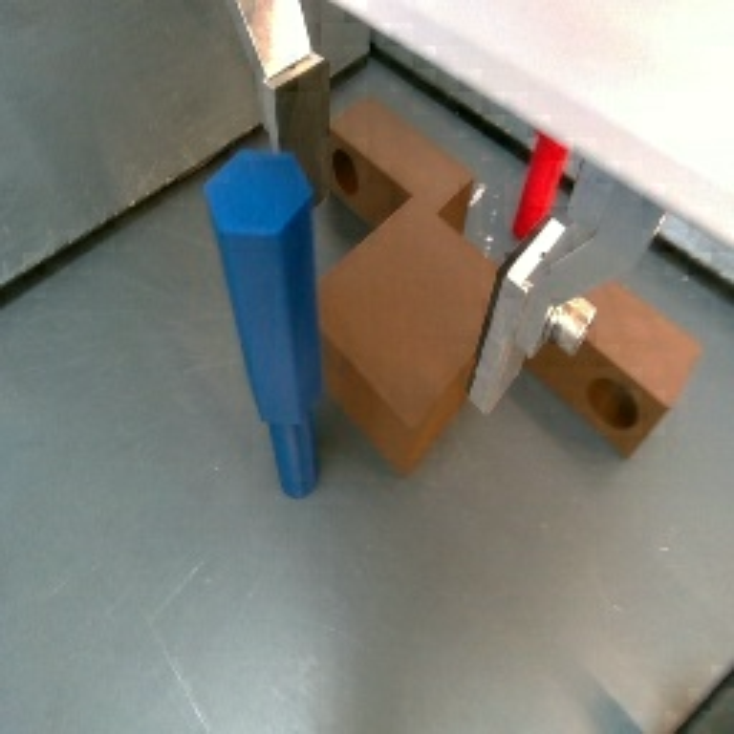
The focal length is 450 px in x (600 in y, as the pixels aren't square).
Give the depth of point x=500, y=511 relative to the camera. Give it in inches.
6.7 in

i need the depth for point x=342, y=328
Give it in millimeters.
169 mm

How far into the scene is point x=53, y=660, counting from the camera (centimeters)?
14.3 cm

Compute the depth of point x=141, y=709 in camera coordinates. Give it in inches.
5.4 in

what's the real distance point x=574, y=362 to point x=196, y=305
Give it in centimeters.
16.7 cm

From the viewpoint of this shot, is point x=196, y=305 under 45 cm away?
yes

